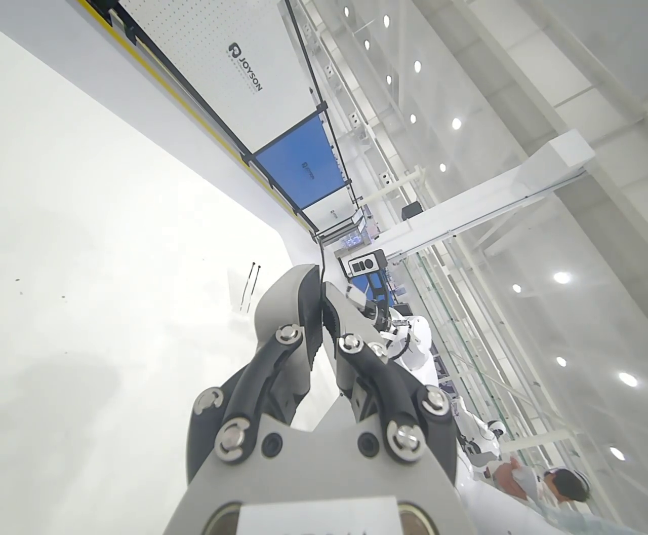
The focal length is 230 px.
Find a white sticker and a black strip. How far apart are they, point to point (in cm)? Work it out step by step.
White sticker: at (376, 511), depth: about 4.9 cm
Black strip: at (322, 106), depth: about 218.1 cm
Difference across the image: about 174.7 cm
Depth difference = 218.1 - 4.9 = 213.2 cm
Straight-line distance = sqrt(difference across the image^2 + depth difference^2) = sqrt(174.7^2 + 213.2^2) = 275.6 cm
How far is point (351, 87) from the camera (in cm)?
555.5
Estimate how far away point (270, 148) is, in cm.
241.3
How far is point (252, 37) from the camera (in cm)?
161.8
